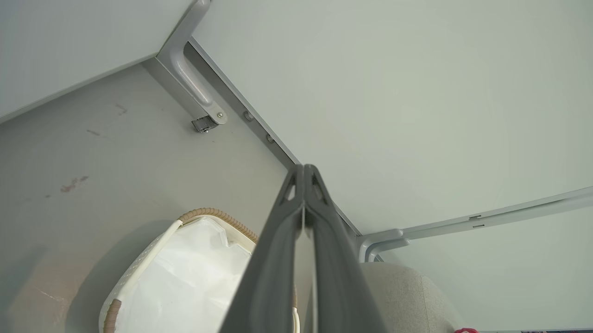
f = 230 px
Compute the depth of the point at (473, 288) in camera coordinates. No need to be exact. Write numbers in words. Ninety-eight centimetres.
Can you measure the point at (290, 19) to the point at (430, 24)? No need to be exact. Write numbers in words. Twenty-nine centimetres.
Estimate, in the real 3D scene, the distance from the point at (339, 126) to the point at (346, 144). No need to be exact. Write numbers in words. Six centimetres.
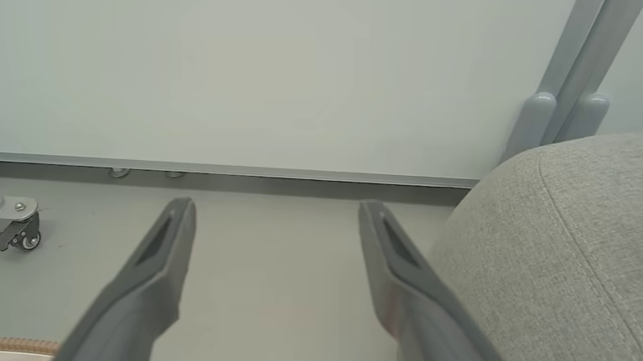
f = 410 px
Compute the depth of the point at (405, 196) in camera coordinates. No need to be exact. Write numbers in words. Seventy-six centimetres.
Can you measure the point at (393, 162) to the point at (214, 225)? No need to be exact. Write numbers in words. Thirty-one centimetres.
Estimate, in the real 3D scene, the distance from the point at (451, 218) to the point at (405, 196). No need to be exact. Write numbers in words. Thirty-six centimetres.
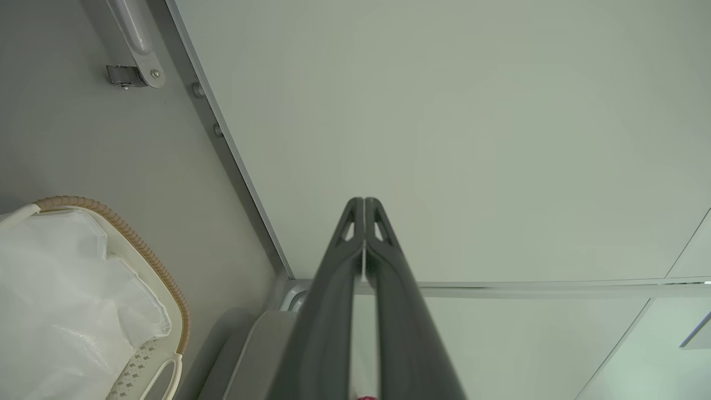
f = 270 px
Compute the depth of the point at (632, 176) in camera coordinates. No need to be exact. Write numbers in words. Fifty-five centimetres.
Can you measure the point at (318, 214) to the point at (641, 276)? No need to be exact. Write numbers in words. Ninety-one centimetres.
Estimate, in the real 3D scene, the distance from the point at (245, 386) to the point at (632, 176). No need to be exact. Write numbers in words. Ninety-two centimetres.
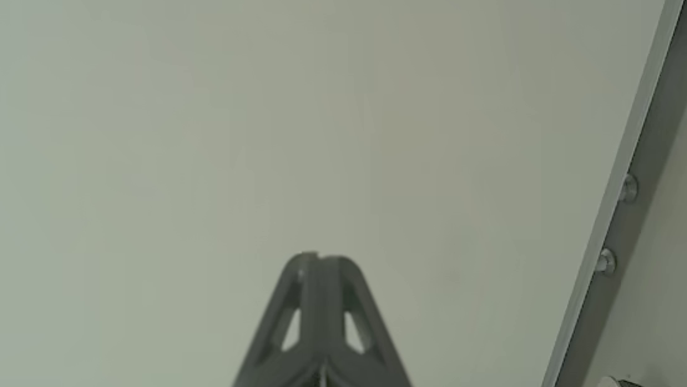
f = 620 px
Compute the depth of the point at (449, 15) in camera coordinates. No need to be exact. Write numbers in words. Sixty-two centimetres.
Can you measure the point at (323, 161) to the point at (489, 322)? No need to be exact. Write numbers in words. Thirty-three centimetres.
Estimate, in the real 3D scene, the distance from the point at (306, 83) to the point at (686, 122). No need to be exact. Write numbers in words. Forty-four centimetres.
